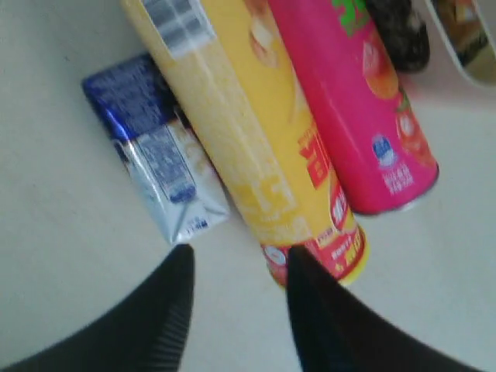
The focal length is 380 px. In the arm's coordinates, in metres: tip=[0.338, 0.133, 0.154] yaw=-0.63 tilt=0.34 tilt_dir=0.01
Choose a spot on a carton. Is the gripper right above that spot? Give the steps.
Carton: at (156, 148)
Spot straight below the gripper: (192, 194)
Gap right in the picture ≈ -0.020 m
Gap up in the picture ≈ 0.027 m
Picture right, in the arm's axes = (cos(yaw), sin(yaw)) = (cos(-0.63), sin(-0.63)) = (0.808, -0.589)
Picture up, in the arm's axes = (-sin(yaw), cos(yaw)) = (0.589, 0.808)
Move = gap right × picture right + gap up × picture up = -0.020 × (0.808, -0.589) + 0.027 × (0.589, 0.808) = (0.000, 0.034) m
New position = tip + move = (0.338, 0.133) + (0.000, 0.034) = (0.338, 0.167) m
Length of the move = √(0.000² + 0.034²) = 0.034 m
Lined up (within 0.02 m)? 0.034 ≥ 0.02, so no
